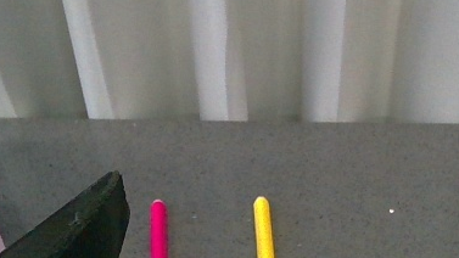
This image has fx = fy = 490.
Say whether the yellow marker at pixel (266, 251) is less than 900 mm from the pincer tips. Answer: Yes
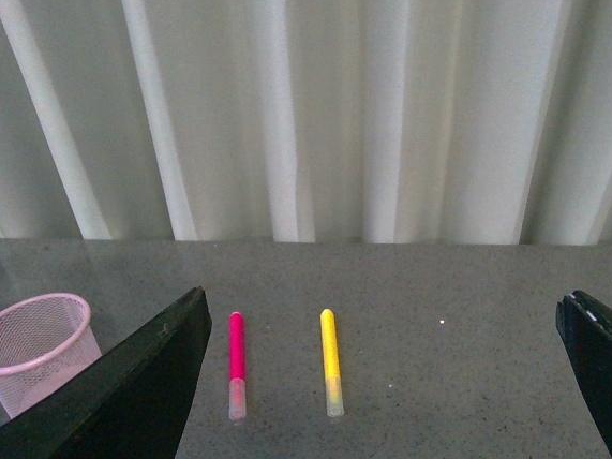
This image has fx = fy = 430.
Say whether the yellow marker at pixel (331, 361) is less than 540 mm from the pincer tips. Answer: Yes
